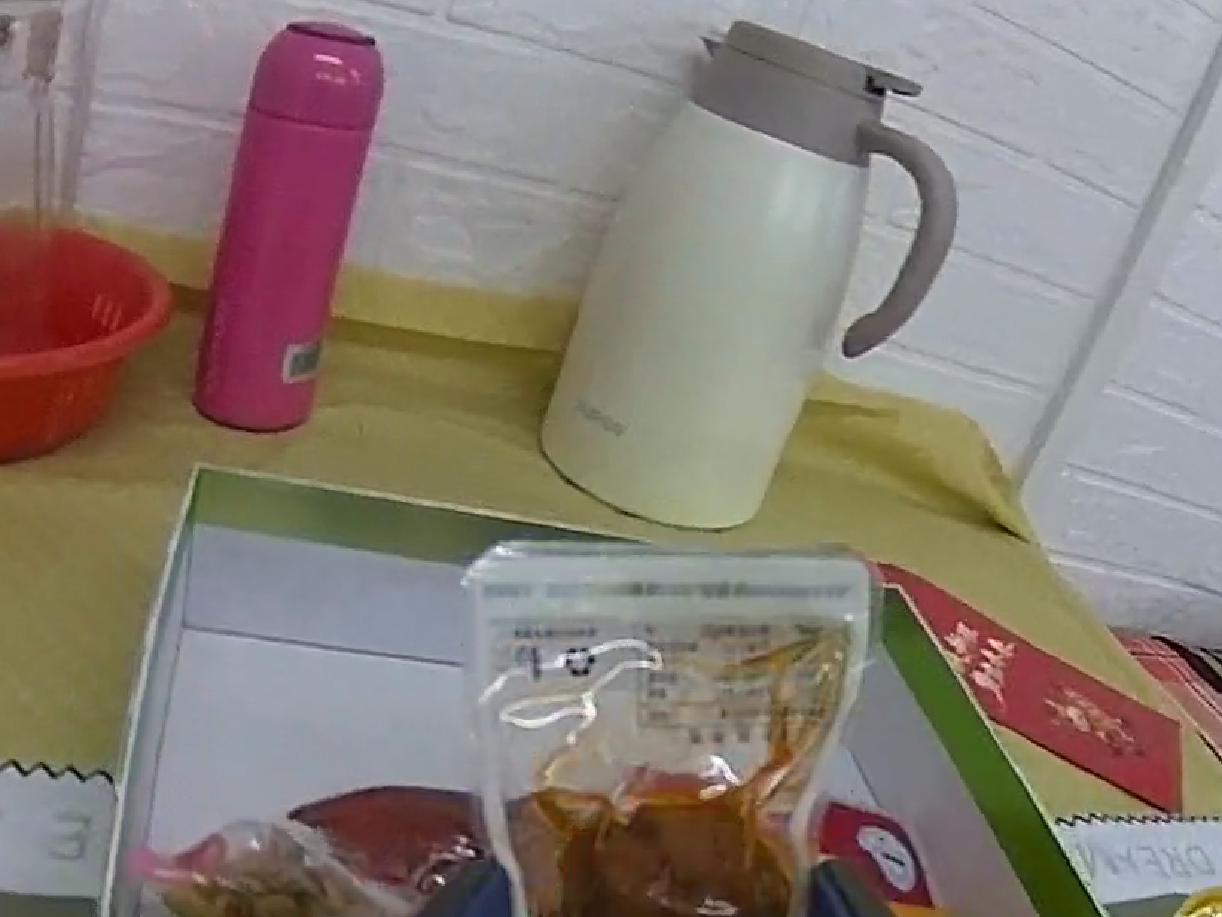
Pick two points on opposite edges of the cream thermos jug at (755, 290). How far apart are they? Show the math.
True size ≈ 14.4 cm
Opposite edges: (615, 216), (868, 350)
Size in pixels = √((868 − 615)² + (350 − 216)²) = 286 px
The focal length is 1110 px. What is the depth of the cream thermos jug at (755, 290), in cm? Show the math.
Distance = focal length × true size / size in pixels = 1110 × 14.4 / 286 = 55.9 cm
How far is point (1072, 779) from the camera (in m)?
0.504
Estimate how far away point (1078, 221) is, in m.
0.685
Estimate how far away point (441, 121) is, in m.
0.539
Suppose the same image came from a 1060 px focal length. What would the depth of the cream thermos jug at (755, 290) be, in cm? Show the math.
Distance = focal length × true size / size in pixels = 1060 × 14.4 / 286 = 53.4 cm
